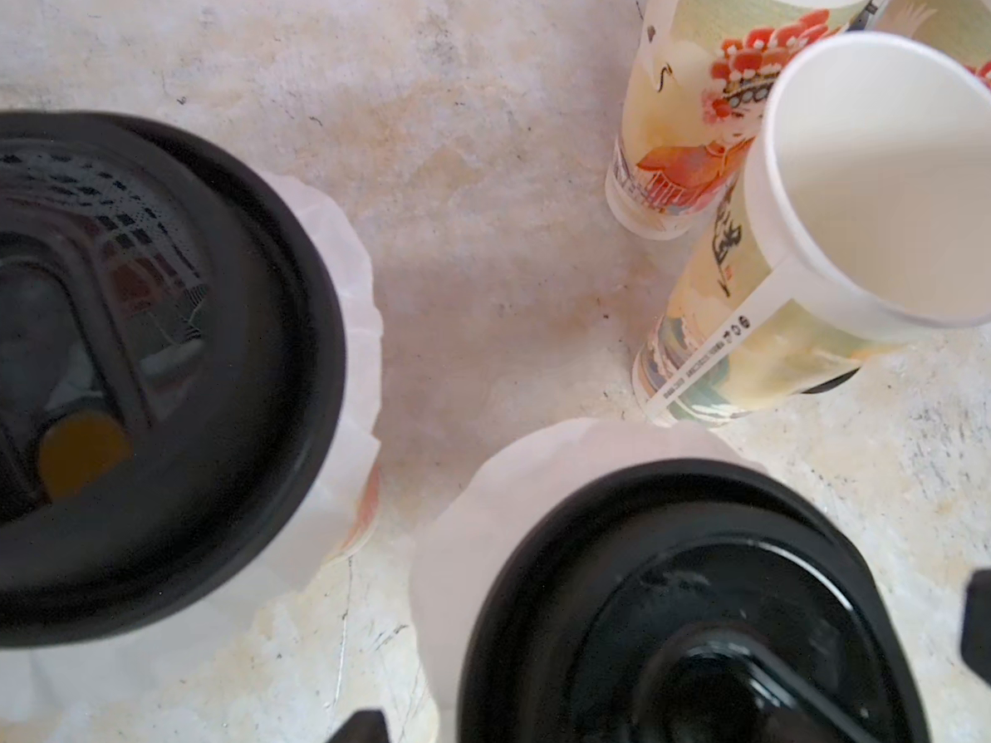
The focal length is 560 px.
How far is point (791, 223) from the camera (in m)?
0.143
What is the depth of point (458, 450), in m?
0.283
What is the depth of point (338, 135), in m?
0.314
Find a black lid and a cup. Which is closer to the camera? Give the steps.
Black lid: pixel (52, 321), depth ≈ 8.8 cm
Cup: pixel (821, 258), depth ≈ 14.1 cm
Compare the depths: 8.8 < 14.1
Answer: black lid
